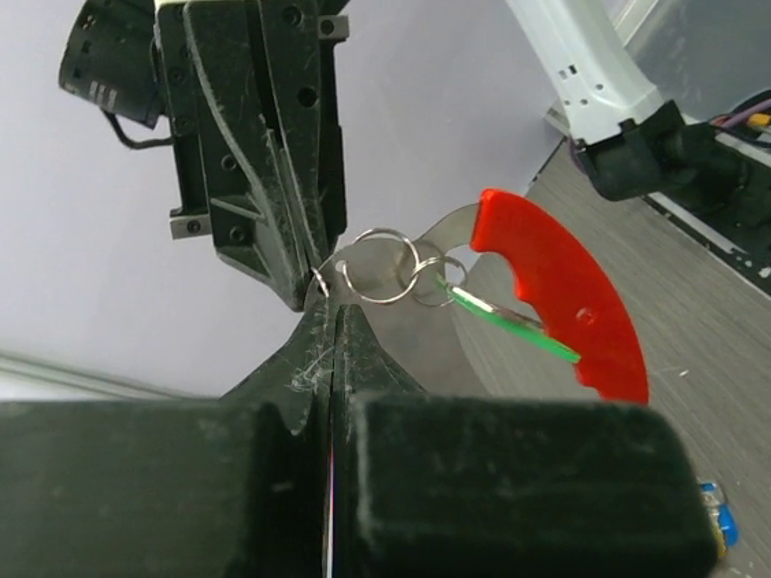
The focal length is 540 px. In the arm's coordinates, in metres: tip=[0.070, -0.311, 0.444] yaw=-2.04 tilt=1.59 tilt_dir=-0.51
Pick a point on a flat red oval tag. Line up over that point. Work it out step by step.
Flat red oval tag: at (373, 266)
Where the gripper would land: (411, 337)
Error right in the picture ≈ 0.007 m (measured parallel to the ground, though from here the point appears left of the landing spot)
Error up in the picture ≈ 0.016 m
Picture right, in the arm's axes = (cos(yaw), sin(yaw)) = (cos(-2.04), sin(-2.04)) = (-0.452, -0.892)
Picture up, in the arm's axes = (-sin(yaw), cos(yaw)) = (0.892, -0.452)
Move = error right × picture right + error up × picture up = 0.007 × (-0.452, -0.892) + 0.016 × (0.892, -0.452) = (0.011, -0.013) m
New position = tip + move = (0.070, -0.311) + (0.011, -0.013) = (0.081, -0.324) m
Distance to move = √(0.011² + (-0.013)²) = 0.017 m
Lined up to begin with (within 0.02 m)? 0.017 < 0.02, so yes
